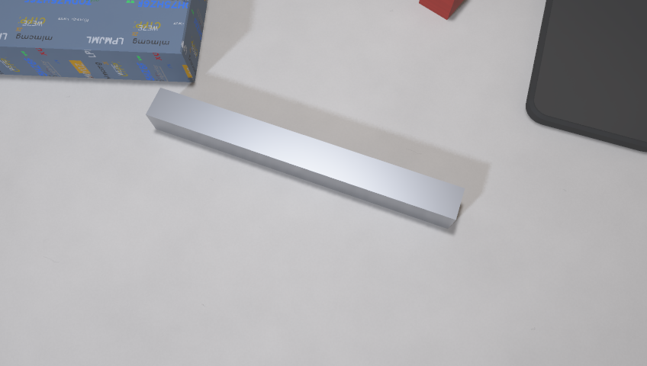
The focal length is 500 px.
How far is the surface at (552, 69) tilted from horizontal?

0°

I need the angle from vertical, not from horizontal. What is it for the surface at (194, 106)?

90°

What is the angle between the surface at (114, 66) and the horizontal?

90°

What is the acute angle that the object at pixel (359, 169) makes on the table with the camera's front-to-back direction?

70°

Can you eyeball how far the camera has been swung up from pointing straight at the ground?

20°

